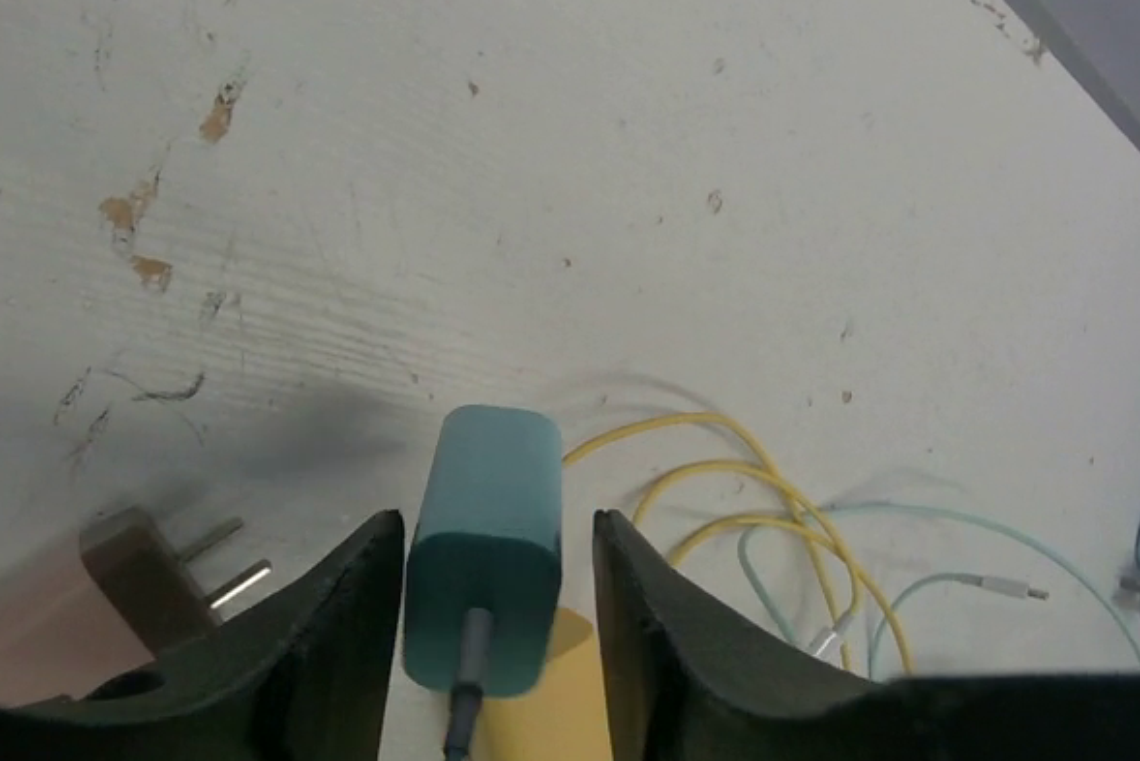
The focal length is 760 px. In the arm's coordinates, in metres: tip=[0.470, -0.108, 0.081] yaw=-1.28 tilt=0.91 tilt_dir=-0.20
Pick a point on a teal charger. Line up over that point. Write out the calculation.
Teal charger: pixel (484, 550)
Spot straight below the gripper: (501, 521)
Gap right in the picture ≈ -0.013 m
Gap up in the picture ≈ 0.001 m
Picture right, in the arm's axes = (cos(yaw), sin(yaw)) = (cos(-1.28), sin(-1.28)) = (0.287, -0.958)
Picture up, in the arm's axes = (-sin(yaw), cos(yaw)) = (0.958, 0.287)
Move = gap right × picture right + gap up × picture up = -0.013 × (0.287, -0.958) + 0.001 × (0.958, 0.287) = (-0.003, 0.013) m
New position = tip + move = (0.470, -0.108) + (-0.003, 0.013) = (0.467, -0.095) m
Length of the move = √((-0.003)² + 0.013²) = 0.013 m
Lined up to begin with (within 0.02 m)? 0.013 < 0.02, so yes
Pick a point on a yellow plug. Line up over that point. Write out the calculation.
Yellow plug: pixel (540, 740)
Spot straight below the gripper: (501, 521)
Gap right in the picture ≈ 0.036 m
Gap up in the picture ≈ -0.075 m
Picture right, in the arm's axes = (cos(yaw), sin(yaw)) = (cos(-1.28), sin(-1.28)) = (0.287, -0.958)
Picture up, in the arm's axes = (-sin(yaw), cos(yaw)) = (0.958, 0.287)
Move = gap right × picture right + gap up × picture up = 0.036 × (0.287, -0.958) + (-0.075) × (0.958, 0.287) = (-0.062, -0.056) m
New position = tip + move = (0.470, -0.108) + (-0.062, -0.056) = (0.408, -0.164) m
Length of the move = √((-0.062)² + (-0.056)²) = 0.084 m
Lined up to begin with (within 0.02 m)? 0.084 ≥ 0.02, so no
